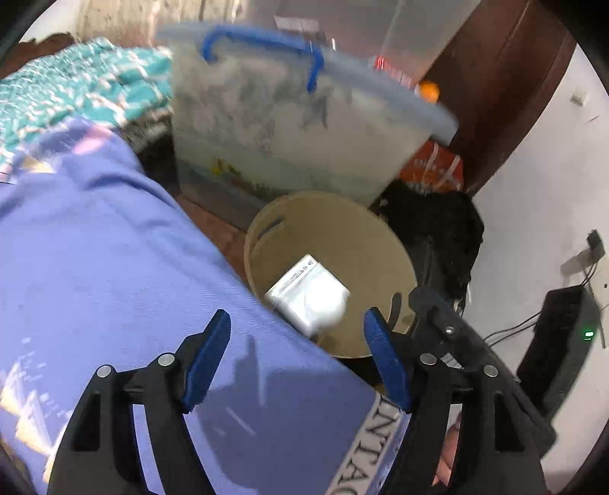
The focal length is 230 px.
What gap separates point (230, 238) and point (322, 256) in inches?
8.28

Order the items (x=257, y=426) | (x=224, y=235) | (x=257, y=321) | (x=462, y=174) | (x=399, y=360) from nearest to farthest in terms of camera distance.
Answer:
1. (x=399, y=360)
2. (x=257, y=426)
3. (x=257, y=321)
4. (x=224, y=235)
5. (x=462, y=174)

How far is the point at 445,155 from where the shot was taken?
775 mm

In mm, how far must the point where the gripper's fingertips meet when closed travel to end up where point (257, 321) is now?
52

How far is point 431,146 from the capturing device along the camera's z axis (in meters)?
0.782

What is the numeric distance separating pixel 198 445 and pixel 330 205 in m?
0.315

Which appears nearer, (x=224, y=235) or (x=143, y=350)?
(x=143, y=350)

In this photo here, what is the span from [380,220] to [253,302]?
22.8 centimetres

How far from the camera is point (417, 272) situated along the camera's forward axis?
0.568 metres

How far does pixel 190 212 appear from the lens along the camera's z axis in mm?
483

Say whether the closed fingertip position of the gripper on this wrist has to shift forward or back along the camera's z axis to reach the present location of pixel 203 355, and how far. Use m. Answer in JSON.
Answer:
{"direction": "back", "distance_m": 0.054}

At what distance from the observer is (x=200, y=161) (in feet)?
1.273

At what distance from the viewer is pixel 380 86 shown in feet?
0.608

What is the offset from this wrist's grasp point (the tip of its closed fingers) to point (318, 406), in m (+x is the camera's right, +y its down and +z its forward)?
(0.015, 0.077, 0.016)

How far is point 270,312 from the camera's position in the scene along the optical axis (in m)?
0.176

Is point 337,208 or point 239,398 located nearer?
point 239,398

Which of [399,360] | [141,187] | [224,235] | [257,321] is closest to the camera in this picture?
[399,360]

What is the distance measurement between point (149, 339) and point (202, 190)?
0.387 meters

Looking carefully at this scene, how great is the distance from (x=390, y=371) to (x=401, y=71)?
35.3 centimetres

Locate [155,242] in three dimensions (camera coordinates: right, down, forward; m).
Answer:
(-0.127, -0.012, 0.180)

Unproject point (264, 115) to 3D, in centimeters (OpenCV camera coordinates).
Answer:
(-4.6, -18.9, 27.3)

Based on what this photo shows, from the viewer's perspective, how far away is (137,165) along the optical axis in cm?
21.1

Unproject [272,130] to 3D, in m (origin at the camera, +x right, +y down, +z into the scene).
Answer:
(-0.035, -0.172, 0.288)

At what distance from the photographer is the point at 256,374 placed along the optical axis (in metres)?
0.149

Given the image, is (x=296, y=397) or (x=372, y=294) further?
(x=372, y=294)

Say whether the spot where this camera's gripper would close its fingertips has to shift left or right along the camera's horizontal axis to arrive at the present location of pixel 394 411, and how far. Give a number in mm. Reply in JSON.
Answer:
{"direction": "right", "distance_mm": 82}

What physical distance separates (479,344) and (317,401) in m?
0.118
